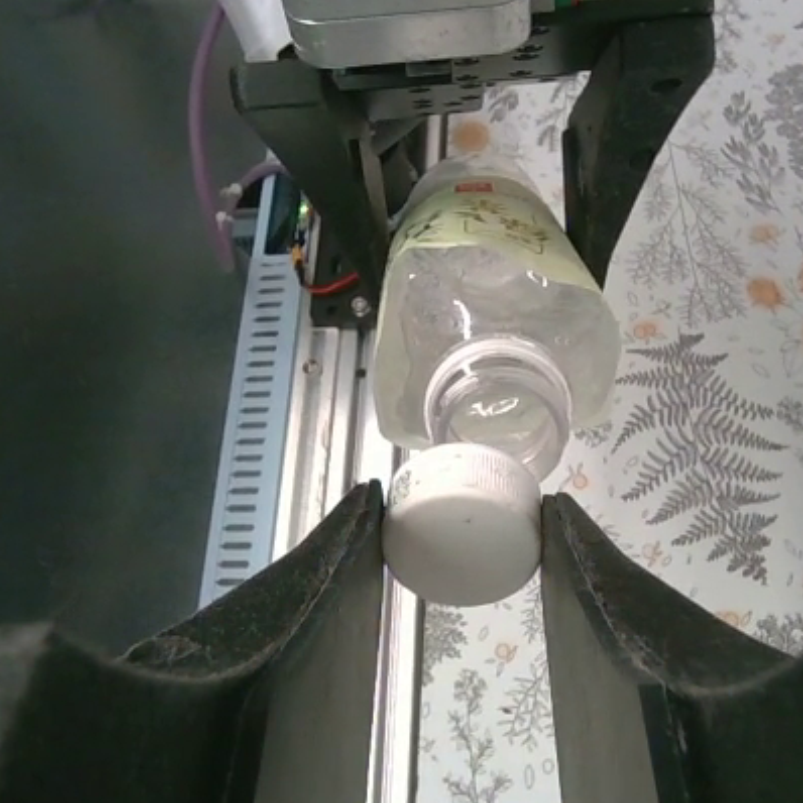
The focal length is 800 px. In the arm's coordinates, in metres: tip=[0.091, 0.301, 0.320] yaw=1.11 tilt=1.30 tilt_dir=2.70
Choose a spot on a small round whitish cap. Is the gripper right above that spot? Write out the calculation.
Small round whitish cap: at (463, 519)
Going straight down, the gripper lands at: (464, 508)
Offset right in the picture ≈ 0.001 m
Offset up in the picture ≈ -0.006 m
Picture right, in the arm's axes = (cos(yaw), sin(yaw)) = (cos(1.11), sin(1.11)) = (0.445, 0.896)
Picture up, in the arm's axes = (-sin(yaw), cos(yaw)) = (-0.896, 0.445)
Move = offset right * picture right + offset up * picture up = 0.001 * (0.445, 0.896) + (-0.006) * (-0.896, 0.445) = (0.006, -0.002) m
New position = tip + move = (0.091, 0.301) + (0.006, -0.002) = (0.097, 0.299) m
Length of the move = sqrt(0.006^2 + (-0.002)^2) = 0.006 m
Lined up (within 0.02 m)? 0.006 < 0.02, so yes
